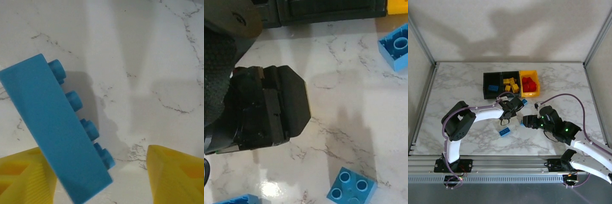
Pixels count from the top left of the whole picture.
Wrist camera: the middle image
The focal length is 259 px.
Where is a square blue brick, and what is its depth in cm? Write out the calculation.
Pixel: (353, 191)
Edge pixels: (333, 182), (370, 199)
Span in pixels = √((370 - 333)² + (199 - 182)²) = 41 px
Actual span ≈ 3.4 cm
Distance from the camera = focal length × actual span / span in pixels = 259 × 3.4 / 41 = 21.5 cm
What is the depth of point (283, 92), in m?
0.21
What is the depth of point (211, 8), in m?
0.09
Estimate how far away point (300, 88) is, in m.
0.23
